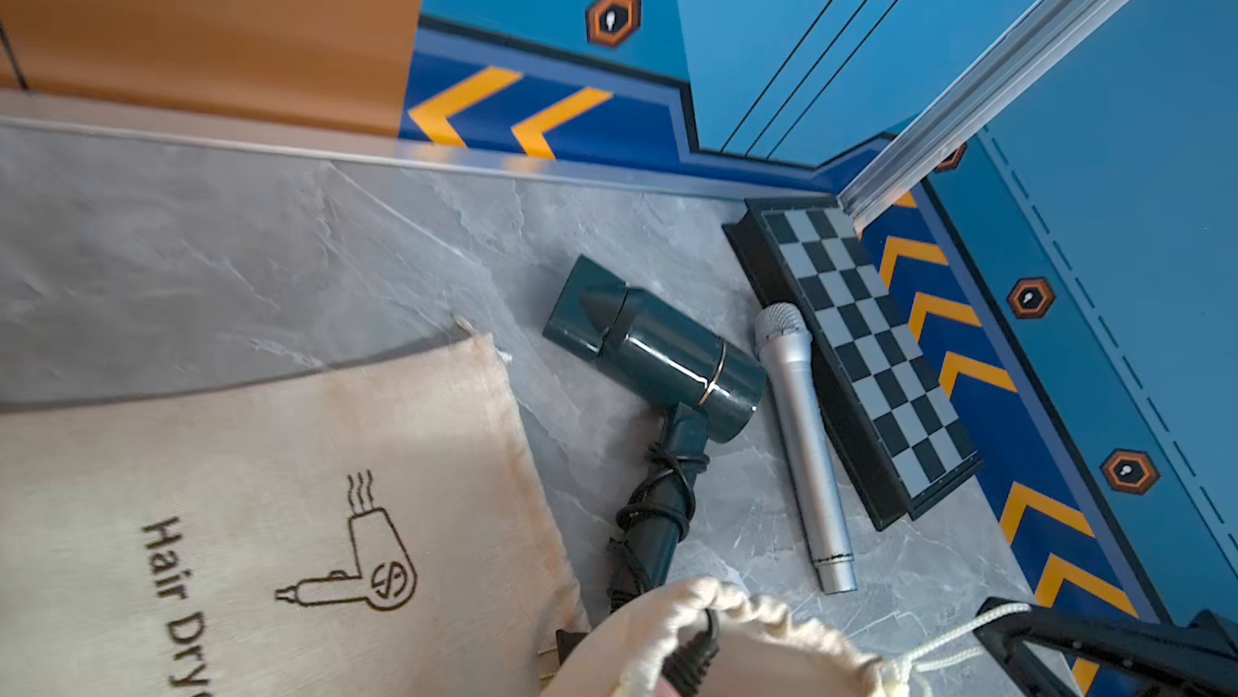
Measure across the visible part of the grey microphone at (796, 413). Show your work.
True span ~ 23.1 cm
Edge pixels: (776, 304), (831, 593)
Apparent span = sqrt((831 - 776)**2 + (593 - 304)**2) = 294 px
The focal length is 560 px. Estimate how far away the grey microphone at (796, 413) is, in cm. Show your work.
Depth = focal length * true span / apparent span = 560 * 23.1 / 294 = 44.0 cm
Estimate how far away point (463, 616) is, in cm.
30.5
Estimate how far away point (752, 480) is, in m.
0.456
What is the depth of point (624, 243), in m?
0.486
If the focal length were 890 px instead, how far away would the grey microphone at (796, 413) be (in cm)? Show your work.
Depth = focal length * true span / apparent span = 890 * 23.1 / 294 = 69.9 cm
